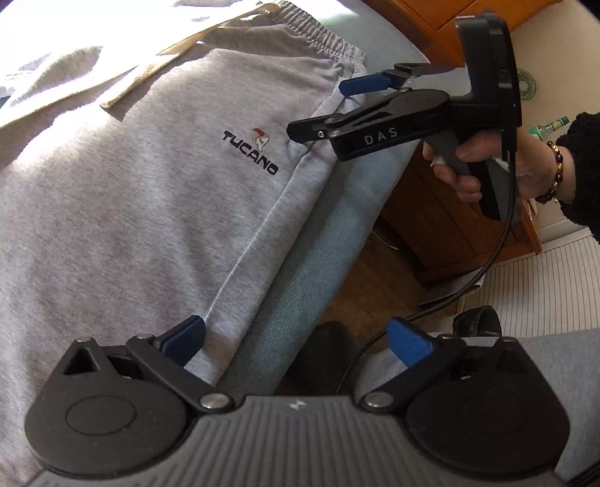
Seen from the camera, the surface at <197, 395> lies at a depth of 0.06 m.
The estimated distance from the surface at <152, 338> to the surface at <510, 180> is 0.24 m.
The vector from the surface at <320, 32> to the surface at <197, 395> has a length of 0.37 m.
The picture puts the surface at <320, 32> at a depth of 0.26 m.
